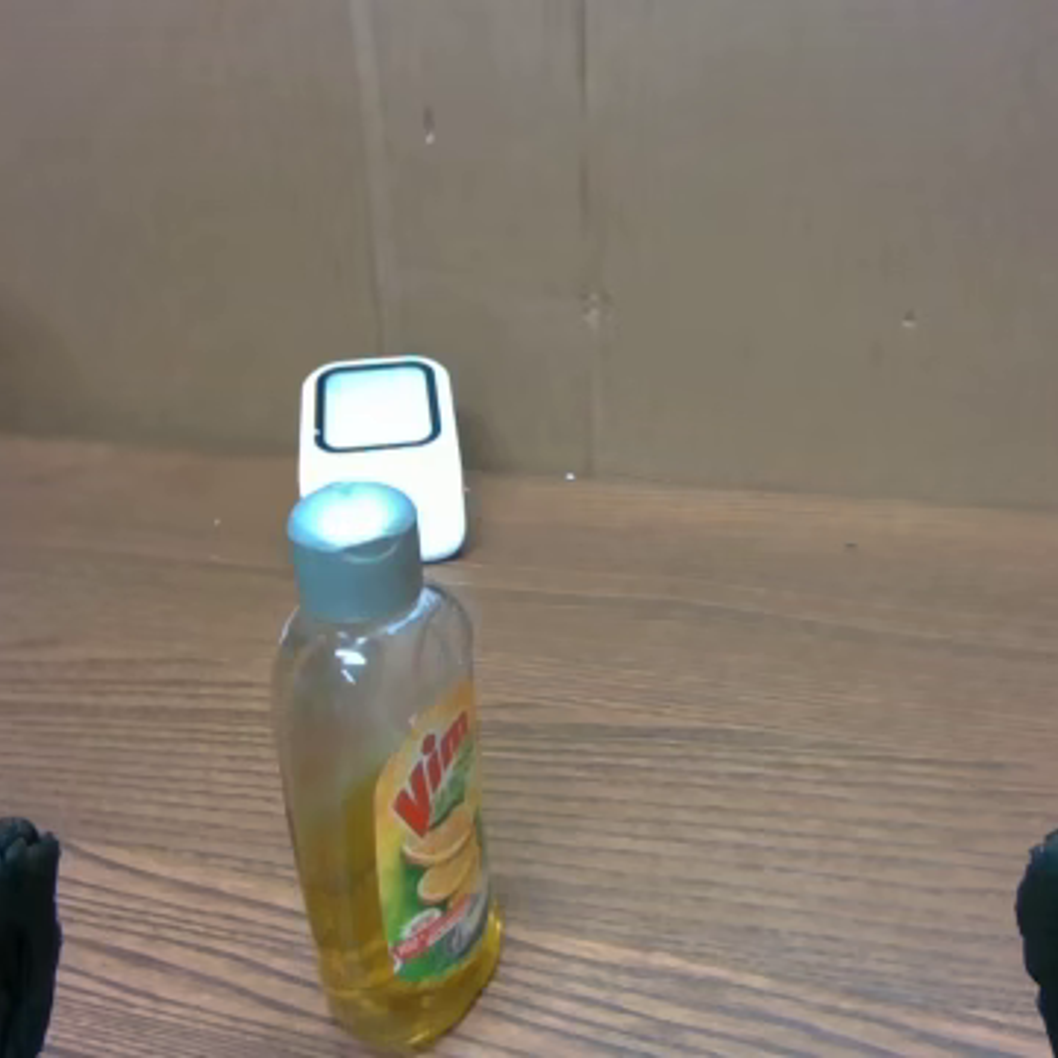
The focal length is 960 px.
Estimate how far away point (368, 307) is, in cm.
65.0
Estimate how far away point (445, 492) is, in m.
0.54
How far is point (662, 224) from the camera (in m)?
0.57
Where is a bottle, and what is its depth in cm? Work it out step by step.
Position in the image: (377, 718)
Endpoints: (284, 774), (474, 756)
Apparent size = √((474 - 284)² + (774 - 756)²) = 191 px
Actual size ≈ 4.9 cm
Distance = focal length × actual size / apparent size = 960 × 4.9 / 191 = 24.6 cm
